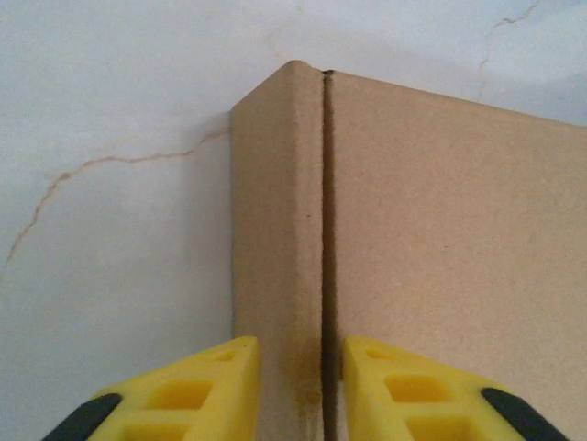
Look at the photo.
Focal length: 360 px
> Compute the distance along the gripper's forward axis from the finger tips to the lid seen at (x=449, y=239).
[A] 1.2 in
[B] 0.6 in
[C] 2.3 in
A
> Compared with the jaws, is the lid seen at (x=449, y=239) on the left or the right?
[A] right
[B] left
A
